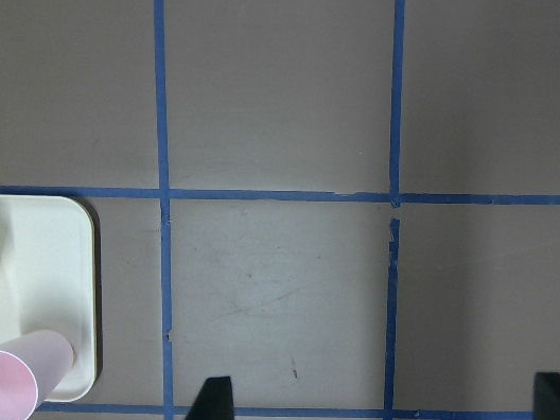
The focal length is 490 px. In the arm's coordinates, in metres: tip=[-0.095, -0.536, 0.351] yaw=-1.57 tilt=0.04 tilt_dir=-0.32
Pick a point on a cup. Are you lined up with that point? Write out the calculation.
Cup: pixel (36, 360)
Spot straight below the gripper: (352, 236)
Offset right in the picture ≈ -0.303 m
Offset up in the picture ≈ -0.104 m
Picture right, in the arm's axes = (cos(yaw), sin(yaw)) = (cos(-1.57), sin(-1.57)) = (0.001, -1.000)
Picture up, in the arm's axes = (-sin(yaw), cos(yaw)) = (1.000, 0.001)
Move = offset right × picture right + offset up × picture up = -0.303 × (0.001, -1.000) + (-0.104) × (1.000, 0.001) = (-0.104, 0.303) m
Goal = tip + move = (-0.095, -0.536) + (-0.104, 0.303) = (-0.199, -0.233) m
Length of the move = √((-0.104)² + 0.303²) = 0.320 m
Lined up (within 0.02 m)? 0.320 ≥ 0.02, so no
